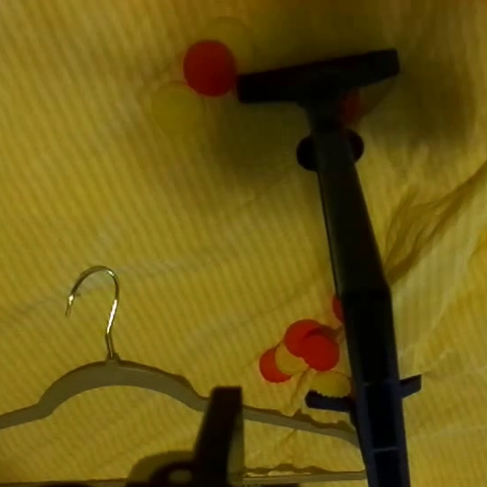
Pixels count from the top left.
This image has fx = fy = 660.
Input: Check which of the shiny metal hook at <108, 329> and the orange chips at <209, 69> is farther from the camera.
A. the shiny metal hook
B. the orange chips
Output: A
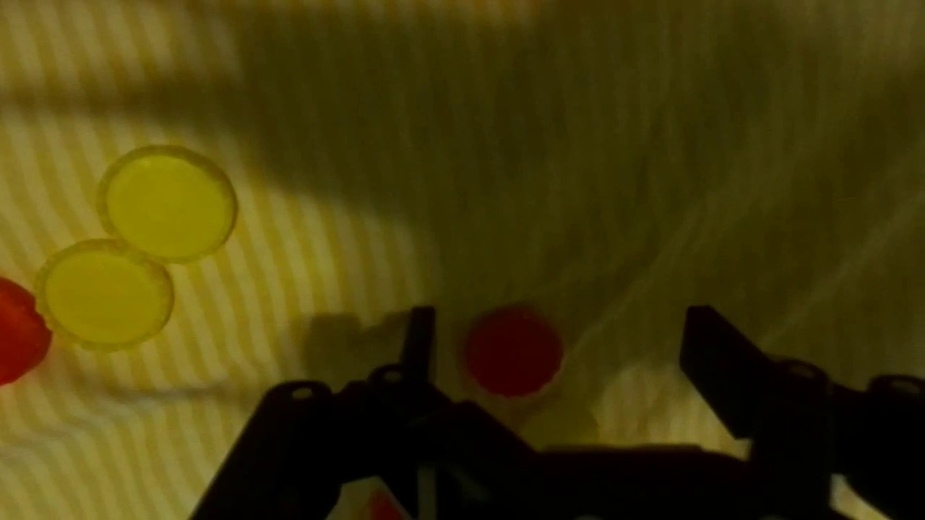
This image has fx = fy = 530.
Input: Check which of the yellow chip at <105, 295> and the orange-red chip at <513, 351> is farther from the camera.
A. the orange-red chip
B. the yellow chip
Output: A
